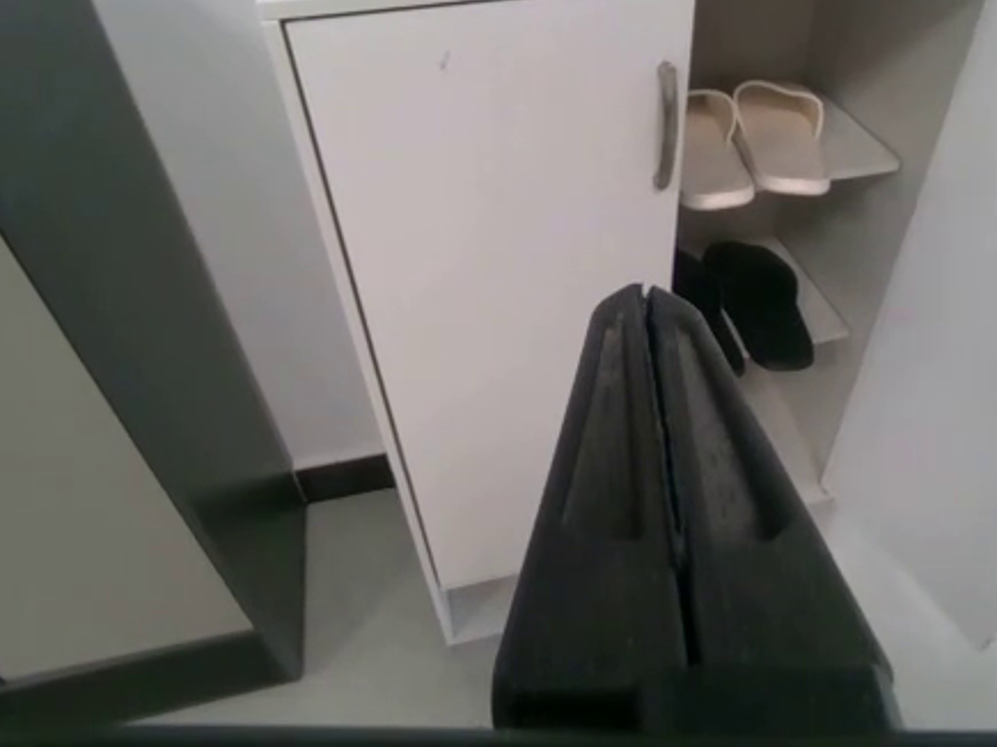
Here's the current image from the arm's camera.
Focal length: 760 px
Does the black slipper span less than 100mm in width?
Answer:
Yes.
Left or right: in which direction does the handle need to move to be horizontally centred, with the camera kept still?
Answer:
Left.
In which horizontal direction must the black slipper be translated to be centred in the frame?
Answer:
Left.
